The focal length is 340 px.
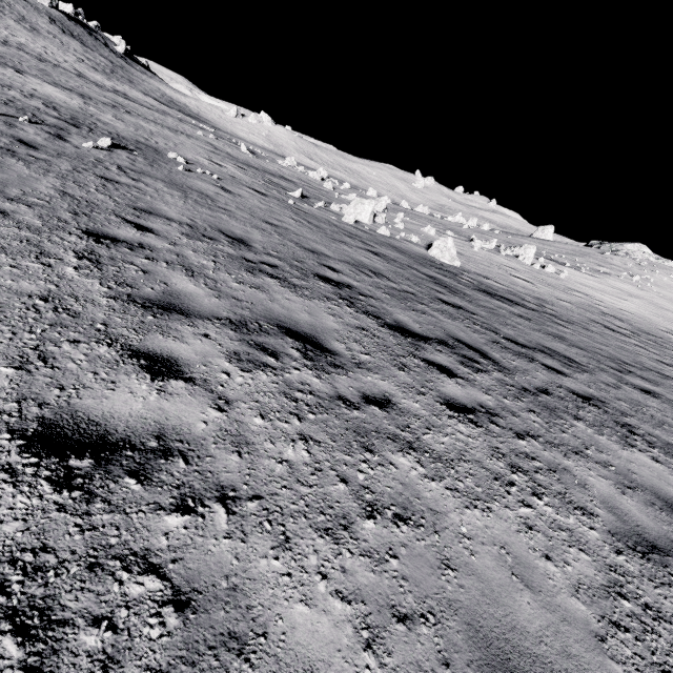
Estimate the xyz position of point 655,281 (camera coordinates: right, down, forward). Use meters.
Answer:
(37.43, -6.48, 39.47)

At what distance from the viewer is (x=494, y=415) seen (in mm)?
4715

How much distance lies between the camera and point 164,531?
194 centimetres

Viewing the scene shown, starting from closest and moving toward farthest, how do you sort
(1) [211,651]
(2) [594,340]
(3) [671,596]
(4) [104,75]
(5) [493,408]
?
(1) [211,651] < (3) [671,596] < (5) [493,408] < (2) [594,340] < (4) [104,75]

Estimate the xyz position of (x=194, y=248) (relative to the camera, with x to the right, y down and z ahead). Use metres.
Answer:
(-2.58, -1.59, 6.10)

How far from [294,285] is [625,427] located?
6679mm

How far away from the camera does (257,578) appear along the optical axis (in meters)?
1.90

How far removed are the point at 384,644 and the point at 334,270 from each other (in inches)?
287

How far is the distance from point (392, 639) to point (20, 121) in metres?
15.0

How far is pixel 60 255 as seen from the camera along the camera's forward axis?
4.21 metres

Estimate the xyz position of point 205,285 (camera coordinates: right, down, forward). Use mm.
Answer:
(-1926, -750, 4949)

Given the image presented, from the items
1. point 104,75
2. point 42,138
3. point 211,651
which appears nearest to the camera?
point 211,651

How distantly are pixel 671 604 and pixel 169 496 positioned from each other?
4186 mm

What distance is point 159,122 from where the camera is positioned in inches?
1038

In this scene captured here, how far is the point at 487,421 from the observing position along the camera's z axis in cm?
450

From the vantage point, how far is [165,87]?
74.2 m

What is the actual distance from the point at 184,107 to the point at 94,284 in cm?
7999

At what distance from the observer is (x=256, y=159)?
102 ft

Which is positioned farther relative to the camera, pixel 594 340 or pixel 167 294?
pixel 594 340

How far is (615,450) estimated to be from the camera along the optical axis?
204 inches

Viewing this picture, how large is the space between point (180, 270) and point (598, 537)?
601 cm

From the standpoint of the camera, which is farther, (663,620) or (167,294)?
(167,294)

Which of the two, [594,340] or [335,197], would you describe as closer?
[594,340]
